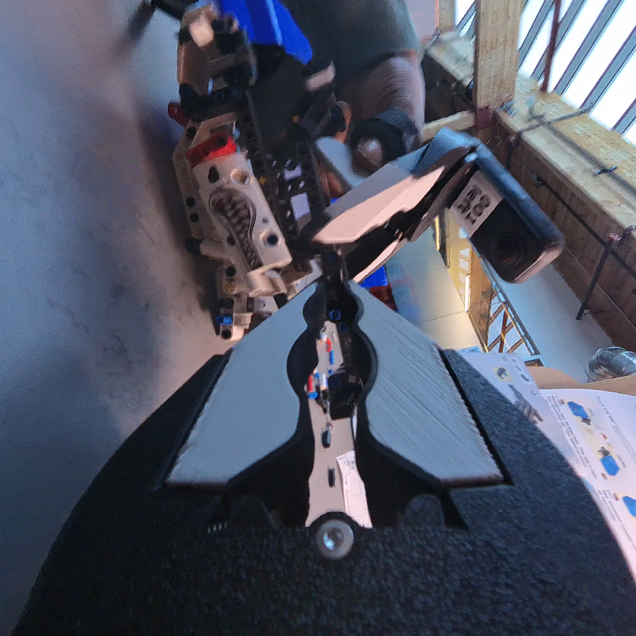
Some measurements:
Input: the depth at point (x=124, y=412) in inches? No need to be exact. Tell me briefly.
Output: Around 4 inches.
Input: the depth at point (x=41, y=280) in inches? No need to be exact. Tell me briefly.
Output: Around 4 inches.
Input: the depth at point (x=299, y=361) in inches? No need to be exact. Tell me briefly.
Output: Around 4 inches.
